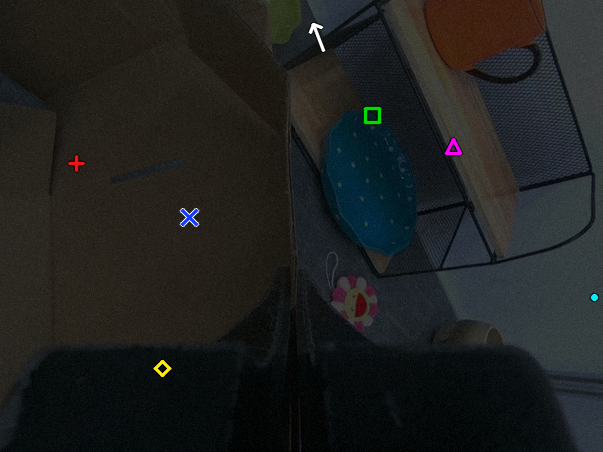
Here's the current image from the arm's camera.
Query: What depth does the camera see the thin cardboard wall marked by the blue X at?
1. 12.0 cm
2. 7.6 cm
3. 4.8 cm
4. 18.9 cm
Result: 4
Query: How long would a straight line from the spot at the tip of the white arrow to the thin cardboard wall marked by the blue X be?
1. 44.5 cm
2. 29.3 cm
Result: 1
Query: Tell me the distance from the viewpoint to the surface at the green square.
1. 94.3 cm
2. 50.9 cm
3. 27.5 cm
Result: 2
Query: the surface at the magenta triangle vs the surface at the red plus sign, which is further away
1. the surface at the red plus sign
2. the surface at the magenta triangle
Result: 2
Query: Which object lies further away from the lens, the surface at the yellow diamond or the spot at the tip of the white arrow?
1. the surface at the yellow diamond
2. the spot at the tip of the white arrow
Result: 2
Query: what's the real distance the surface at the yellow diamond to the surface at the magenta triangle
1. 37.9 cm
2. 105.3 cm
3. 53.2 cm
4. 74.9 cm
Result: 1
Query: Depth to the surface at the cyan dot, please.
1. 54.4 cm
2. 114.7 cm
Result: 1
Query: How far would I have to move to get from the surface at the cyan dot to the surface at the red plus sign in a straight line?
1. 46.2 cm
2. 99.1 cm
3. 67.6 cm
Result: 3
